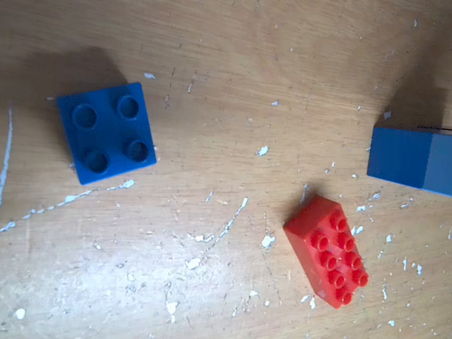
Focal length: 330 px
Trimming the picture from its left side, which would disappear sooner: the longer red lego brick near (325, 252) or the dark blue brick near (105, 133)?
the dark blue brick
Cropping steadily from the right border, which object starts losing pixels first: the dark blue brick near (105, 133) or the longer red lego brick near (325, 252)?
the longer red lego brick
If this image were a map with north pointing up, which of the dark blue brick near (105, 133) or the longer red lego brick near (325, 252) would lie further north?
the dark blue brick
